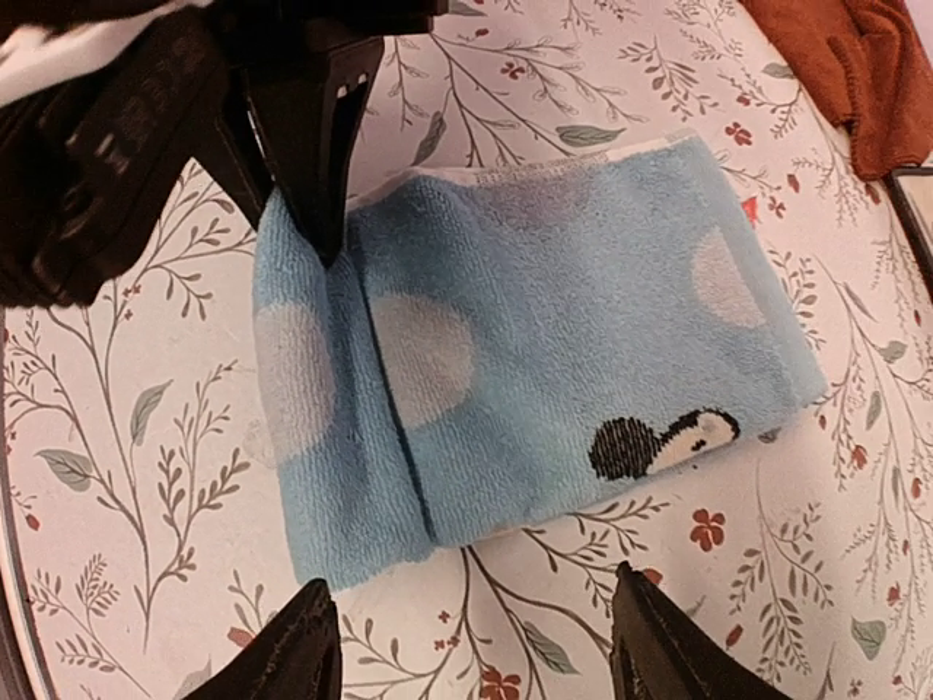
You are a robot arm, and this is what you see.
(1) Is the blue towel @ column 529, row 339 less than 6 cm from where the fingers end?
A: No
B: Yes
Solution: A: No
(2) Which way must you shift to be aligned with the floral table covering: left or right?
A: right
B: left
Solution: B: left
(3) distance camera the floral table covering
A: 7 cm
B: 14 cm
Solution: B: 14 cm
